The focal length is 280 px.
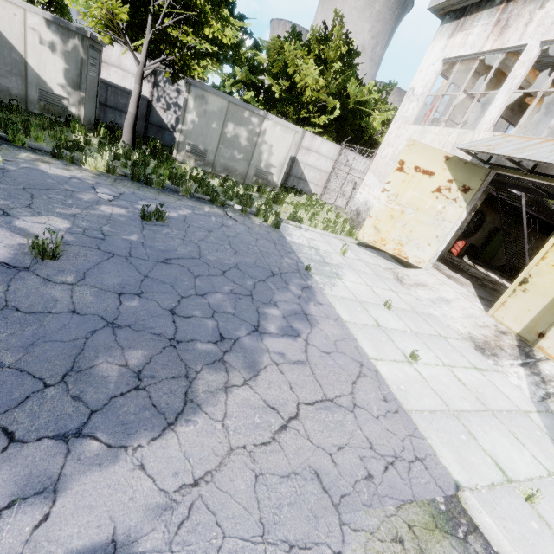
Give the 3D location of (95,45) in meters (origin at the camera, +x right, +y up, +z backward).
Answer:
(-7.30, 9.32, -11.15)

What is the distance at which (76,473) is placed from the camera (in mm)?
2057

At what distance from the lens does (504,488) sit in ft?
11.2

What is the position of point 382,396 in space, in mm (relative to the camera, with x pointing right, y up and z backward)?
(1544, -1747, -4066)

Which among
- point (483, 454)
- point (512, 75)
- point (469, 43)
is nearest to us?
point (483, 454)

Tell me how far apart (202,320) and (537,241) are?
1077 inches

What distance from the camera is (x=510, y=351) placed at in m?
6.97

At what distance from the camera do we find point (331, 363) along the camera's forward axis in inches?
169

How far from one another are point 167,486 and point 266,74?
20112 millimetres

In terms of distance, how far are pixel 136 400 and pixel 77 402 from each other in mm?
477

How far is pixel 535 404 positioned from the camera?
18.1 feet

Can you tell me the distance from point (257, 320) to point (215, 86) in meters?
25.1

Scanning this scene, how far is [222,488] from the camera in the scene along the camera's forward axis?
2.32m

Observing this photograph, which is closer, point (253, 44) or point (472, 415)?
point (472, 415)

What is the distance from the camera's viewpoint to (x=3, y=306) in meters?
3.05

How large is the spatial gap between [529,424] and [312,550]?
4920mm

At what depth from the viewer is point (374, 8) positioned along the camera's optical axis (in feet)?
216

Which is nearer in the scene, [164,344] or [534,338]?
[164,344]

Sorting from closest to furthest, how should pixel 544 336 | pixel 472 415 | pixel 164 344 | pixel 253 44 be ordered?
pixel 164 344, pixel 472 415, pixel 544 336, pixel 253 44

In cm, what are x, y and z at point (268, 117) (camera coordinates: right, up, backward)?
(-39, 754, -1307)

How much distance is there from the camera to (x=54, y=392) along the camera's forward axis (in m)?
2.48

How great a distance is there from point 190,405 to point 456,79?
18032 mm

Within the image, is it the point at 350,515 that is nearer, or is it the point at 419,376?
the point at 350,515
